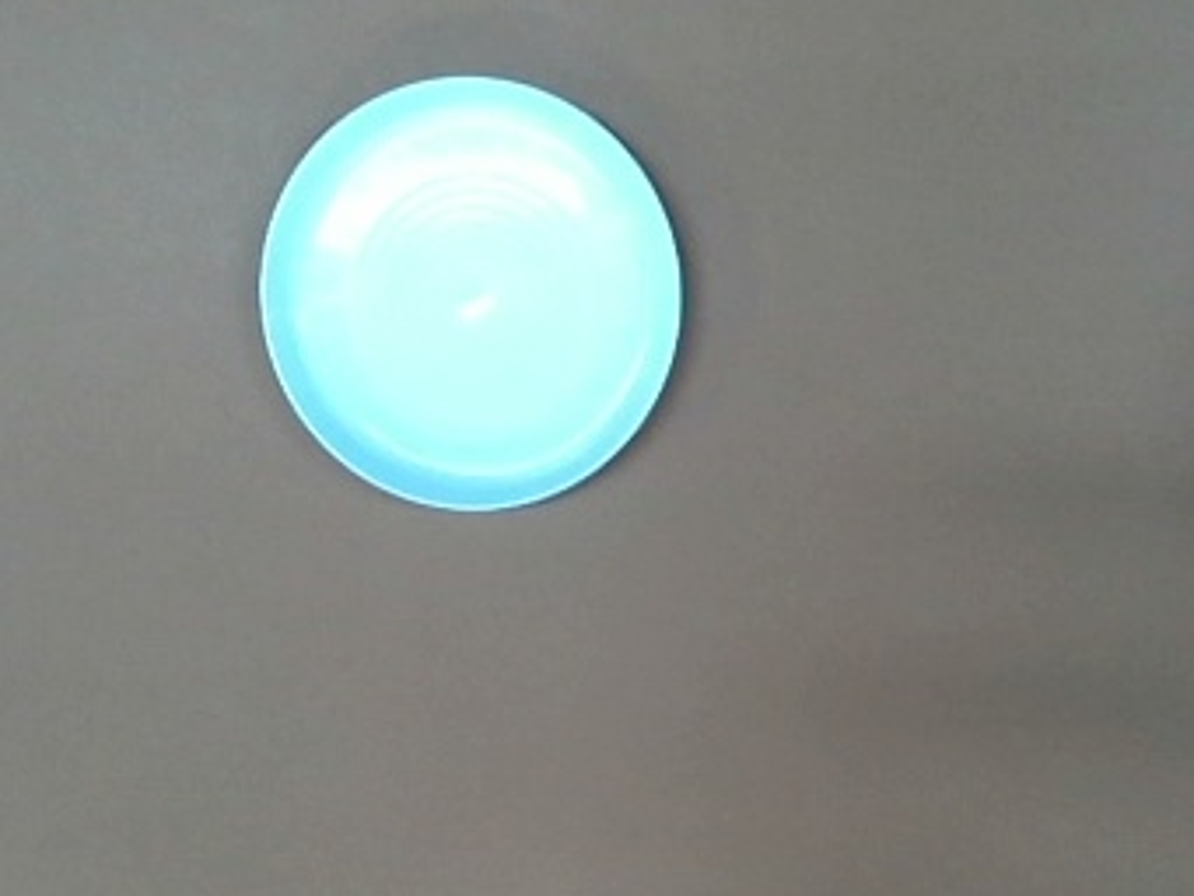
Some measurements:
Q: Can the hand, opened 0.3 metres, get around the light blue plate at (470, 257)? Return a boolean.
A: True
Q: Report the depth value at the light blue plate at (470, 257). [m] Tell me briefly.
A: Somewhere near 0.60 metres.
